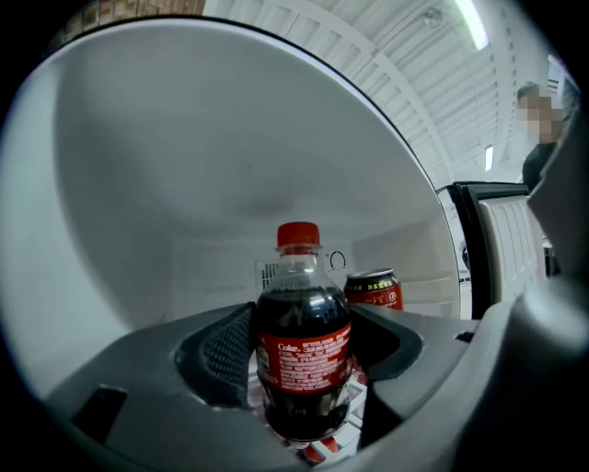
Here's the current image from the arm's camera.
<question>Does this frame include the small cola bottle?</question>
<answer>Yes</answer>
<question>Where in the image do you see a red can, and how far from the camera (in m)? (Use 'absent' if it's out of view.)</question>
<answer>column 375, row 289, 0.113 m</answer>
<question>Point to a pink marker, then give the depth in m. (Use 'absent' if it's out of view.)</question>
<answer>absent</answer>
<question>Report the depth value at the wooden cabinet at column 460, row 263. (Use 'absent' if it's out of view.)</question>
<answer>absent</answer>
